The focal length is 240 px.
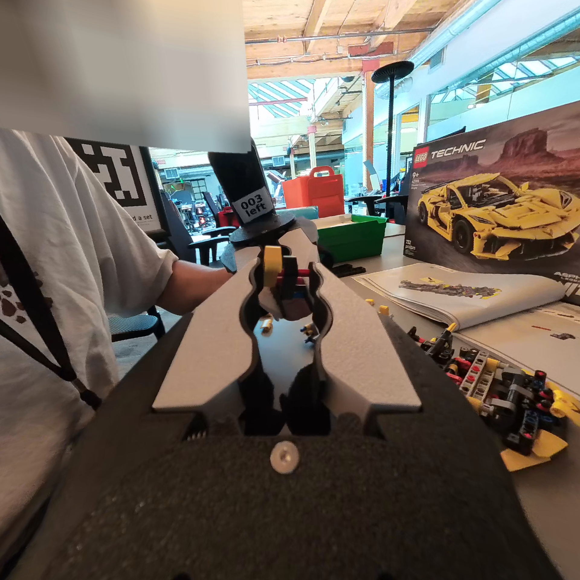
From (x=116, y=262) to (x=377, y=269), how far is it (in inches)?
20.53

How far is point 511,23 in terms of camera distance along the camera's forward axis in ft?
10.742

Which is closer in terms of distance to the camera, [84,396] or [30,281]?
[30,281]

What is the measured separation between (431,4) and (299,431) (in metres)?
6.276

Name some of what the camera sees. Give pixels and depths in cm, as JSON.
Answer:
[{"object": "open instruction booklet", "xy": [455, 292], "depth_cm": 40.1}, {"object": "green bin", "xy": [351, 235], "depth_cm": 64.5}, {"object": "red axle", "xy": [299, 272], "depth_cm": 14.6}, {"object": "part-built chassis", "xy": [508, 392], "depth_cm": 19.6}, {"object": "yellow beam", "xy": [272, 265], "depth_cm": 13.5}]

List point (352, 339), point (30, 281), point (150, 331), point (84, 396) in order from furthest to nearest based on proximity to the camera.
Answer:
point (150, 331), point (84, 396), point (30, 281), point (352, 339)

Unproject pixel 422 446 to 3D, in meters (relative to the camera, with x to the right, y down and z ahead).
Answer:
(0.030, 0.035, 0.055)

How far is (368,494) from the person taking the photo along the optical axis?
0.045 meters

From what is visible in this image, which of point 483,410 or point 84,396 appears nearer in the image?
point 483,410

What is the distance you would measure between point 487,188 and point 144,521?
1.913ft

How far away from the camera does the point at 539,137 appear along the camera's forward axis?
35.4 cm

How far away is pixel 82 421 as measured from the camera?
10.20 inches

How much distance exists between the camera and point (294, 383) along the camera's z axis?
0.883 feet

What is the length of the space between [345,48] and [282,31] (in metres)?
1.210

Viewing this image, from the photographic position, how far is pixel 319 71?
444.9 cm

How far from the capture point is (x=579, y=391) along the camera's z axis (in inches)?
8.48

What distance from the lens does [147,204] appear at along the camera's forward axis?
2.166 feet

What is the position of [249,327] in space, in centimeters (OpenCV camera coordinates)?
(-1.8, 1.7, 10.6)
